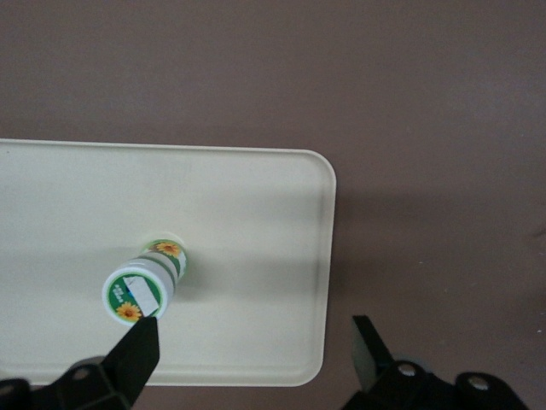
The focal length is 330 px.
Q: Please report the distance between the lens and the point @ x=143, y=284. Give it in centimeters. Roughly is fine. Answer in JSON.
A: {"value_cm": 27}
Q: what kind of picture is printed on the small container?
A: yellow flowers
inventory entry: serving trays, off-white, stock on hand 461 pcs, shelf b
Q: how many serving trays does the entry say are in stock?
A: 461 pcs
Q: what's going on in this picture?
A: a small white container with a green label sits on an off-white tray on a brownish surface, with two black gripper fingers at the bottom.
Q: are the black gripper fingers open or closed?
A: they're open, with a wide gap between them.
